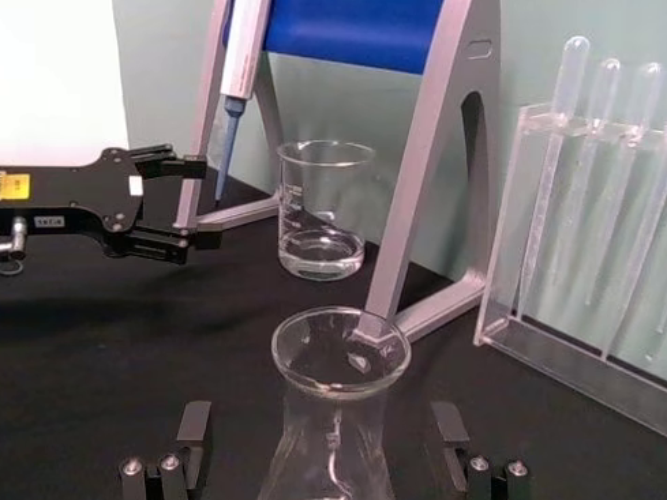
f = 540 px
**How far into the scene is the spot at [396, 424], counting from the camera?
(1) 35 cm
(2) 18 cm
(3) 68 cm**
(1)

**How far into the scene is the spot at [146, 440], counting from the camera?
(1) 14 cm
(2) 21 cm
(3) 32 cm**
(3)

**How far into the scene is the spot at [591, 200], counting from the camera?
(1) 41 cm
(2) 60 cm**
(1)

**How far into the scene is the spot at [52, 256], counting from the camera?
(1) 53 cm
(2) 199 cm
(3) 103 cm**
(1)

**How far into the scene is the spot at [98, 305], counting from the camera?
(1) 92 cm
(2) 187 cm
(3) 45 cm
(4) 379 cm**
(3)

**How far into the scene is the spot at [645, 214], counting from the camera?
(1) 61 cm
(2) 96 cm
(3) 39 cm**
(3)

